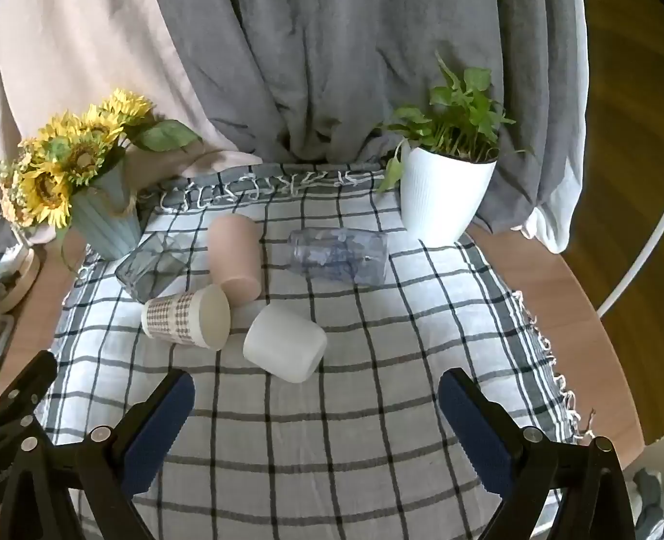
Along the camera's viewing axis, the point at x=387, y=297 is 0.38 m out.
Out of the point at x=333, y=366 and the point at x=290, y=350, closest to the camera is the point at x=290, y=350.
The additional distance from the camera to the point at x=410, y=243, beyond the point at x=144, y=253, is 0.09 m.
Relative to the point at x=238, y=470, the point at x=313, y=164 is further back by 0.31 m.
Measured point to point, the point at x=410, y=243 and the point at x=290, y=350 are 0.27 m apart.
